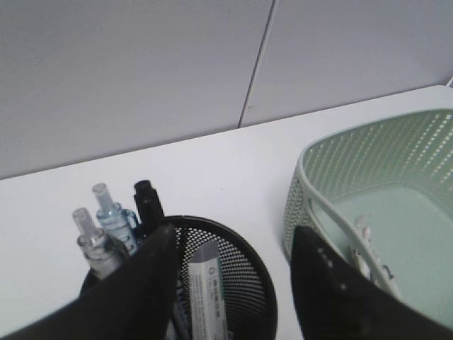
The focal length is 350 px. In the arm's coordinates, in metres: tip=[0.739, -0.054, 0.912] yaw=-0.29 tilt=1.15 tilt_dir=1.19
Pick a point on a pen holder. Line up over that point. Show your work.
Pen holder: at (241, 283)
Spot straight below the gripper: (205, 312)
Error right in the image: about 0.016 m
Error up in the image: about 0.013 m
Image right, in the arm's axes = (cos(yaw), sin(yaw)) = (cos(-0.29), sin(-0.29)) = (0.958, -0.286)
Image up, in the arm's axes = (-sin(yaw), cos(yaw)) = (0.286, 0.958)
Move = error right * image right + error up * image up = 0.016 * (0.958, -0.286) + 0.013 * (0.286, 0.958) = (0.019, 0.008) m
Target = tip + move = (0.739, -0.054) + (0.019, 0.008) = (0.758, -0.046) m
Length of the move = sqrt(0.019^2 + 0.008^2) = 0.021 m
Lined up already (within 0.02 m)? 0.021 >= 0.02, so no
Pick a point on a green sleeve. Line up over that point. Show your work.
Green sleeve: at (209, 290)
Spot straight below the gripper: (205, 312)
Error right in the image: about 0.001 m
Error up in the image: about 0.009 m
Image right, in the arm's axes = (cos(yaw), sin(yaw)) = (cos(-0.29), sin(-0.29)) = (0.958, -0.286)
Image up, in the arm's axes = (-sin(yaw), cos(yaw)) = (0.286, 0.958)
Move = error right * image right + error up * image up = 0.001 * (0.958, -0.286) + 0.009 * (0.286, 0.958) = (0.004, 0.008) m
Target = tip + move = (0.739, -0.054) + (0.004, 0.008) = (0.743, -0.046) m
Length of the move = sqrt(0.004^2 + 0.008^2) = 0.009 m
Lined up already (within 0.02 m)? 0.009 < 0.02, so yes
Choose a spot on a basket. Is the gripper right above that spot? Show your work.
Basket: at (353, 171)
Spot straight below the gripper: (205, 312)
Error right in the image: about 0.132 m
Error up in the image: about 0.148 m
Image right, in the arm's axes = (cos(yaw), sin(yaw)) = (cos(-0.29), sin(-0.29)) = (0.958, -0.286)
Image up, in the arm's axes = (-sin(yaw), cos(yaw)) = (0.286, 0.958)
Move = error right * image right + error up * image up = 0.132 * (0.958, -0.286) + 0.148 * (0.286, 0.958) = (0.169, 0.104) m
Target = tip + move = (0.739, -0.054) + (0.169, 0.104) = (0.908, 0.050) m
Length of the move = sqrt(0.169^2 + 0.104^2) = 0.198 m
Lined up (within 0.02 m)? 0.198 >= 0.02, so no
